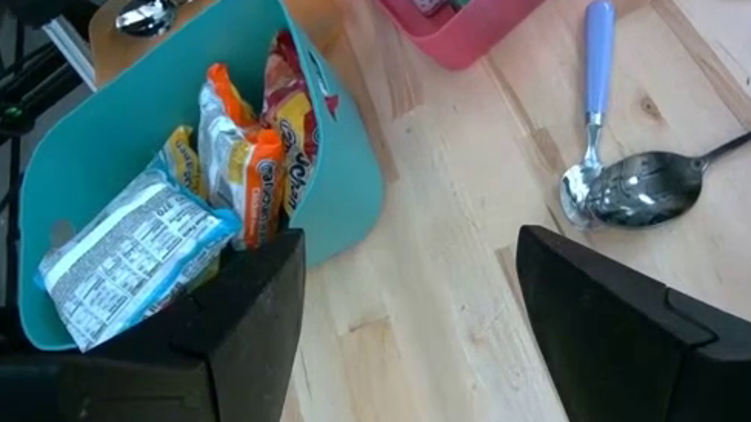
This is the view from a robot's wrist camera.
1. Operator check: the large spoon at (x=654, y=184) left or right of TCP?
right
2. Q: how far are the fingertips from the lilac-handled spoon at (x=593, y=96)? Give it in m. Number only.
0.265
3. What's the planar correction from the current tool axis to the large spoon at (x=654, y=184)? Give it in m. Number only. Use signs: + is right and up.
0.150, -0.052
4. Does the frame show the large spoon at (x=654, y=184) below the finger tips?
no
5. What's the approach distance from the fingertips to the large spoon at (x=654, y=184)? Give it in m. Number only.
0.170
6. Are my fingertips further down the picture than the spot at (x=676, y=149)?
yes
